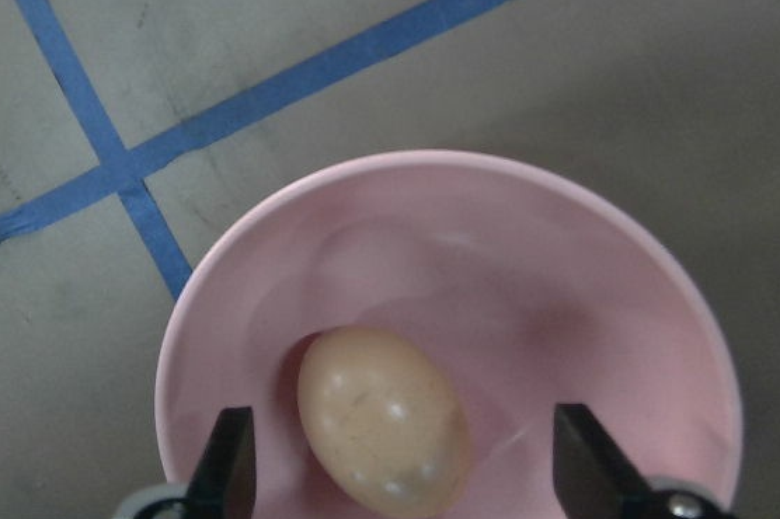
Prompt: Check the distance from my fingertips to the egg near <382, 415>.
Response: 1.1 cm from the fingertips.

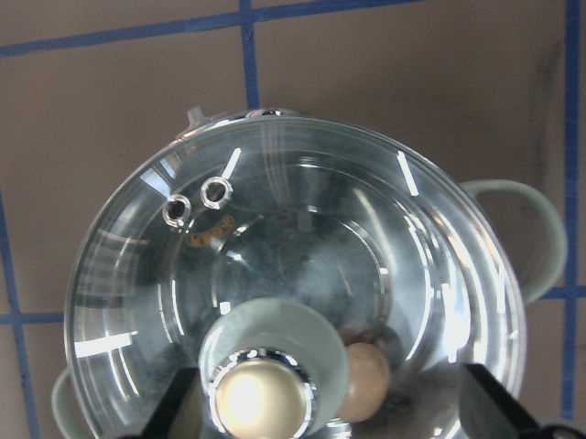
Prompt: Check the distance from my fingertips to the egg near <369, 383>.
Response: 12.1 cm from the fingertips.

